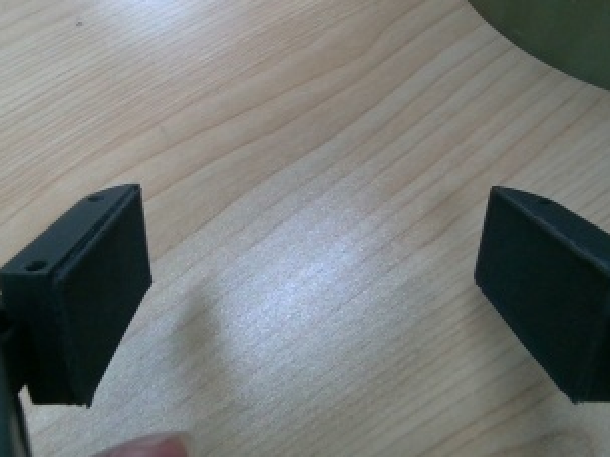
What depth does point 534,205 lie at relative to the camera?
8.9 cm

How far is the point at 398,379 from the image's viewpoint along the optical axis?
109 mm

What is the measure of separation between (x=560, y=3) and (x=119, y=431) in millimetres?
171

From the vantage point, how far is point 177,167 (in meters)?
0.140

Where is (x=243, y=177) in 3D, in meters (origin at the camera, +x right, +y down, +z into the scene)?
(-0.019, -0.016, 0.137)

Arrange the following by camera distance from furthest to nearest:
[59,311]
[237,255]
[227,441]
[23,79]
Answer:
[23,79], [237,255], [227,441], [59,311]

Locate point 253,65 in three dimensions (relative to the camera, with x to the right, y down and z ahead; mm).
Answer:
(-19, -59, 156)

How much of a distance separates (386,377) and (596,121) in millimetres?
104

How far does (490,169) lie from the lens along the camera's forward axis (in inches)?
5.23

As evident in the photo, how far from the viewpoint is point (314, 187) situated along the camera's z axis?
134 mm

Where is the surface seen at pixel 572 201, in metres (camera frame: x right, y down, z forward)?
(0.077, -0.008, 0.127)

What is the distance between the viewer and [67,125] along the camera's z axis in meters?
0.150

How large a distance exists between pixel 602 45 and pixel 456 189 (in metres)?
0.061

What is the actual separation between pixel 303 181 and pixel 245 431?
0.072 meters

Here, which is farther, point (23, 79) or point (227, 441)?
point (23, 79)

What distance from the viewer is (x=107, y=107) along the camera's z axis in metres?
0.152

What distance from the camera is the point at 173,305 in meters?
0.120

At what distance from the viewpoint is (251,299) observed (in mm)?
120

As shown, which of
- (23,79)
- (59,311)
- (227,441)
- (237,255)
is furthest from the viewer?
(23,79)

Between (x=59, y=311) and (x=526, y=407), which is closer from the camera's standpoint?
(x=59, y=311)

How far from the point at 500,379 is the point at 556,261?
0.043m

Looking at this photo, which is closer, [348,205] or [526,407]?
[526,407]

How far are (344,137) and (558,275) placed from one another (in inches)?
3.14
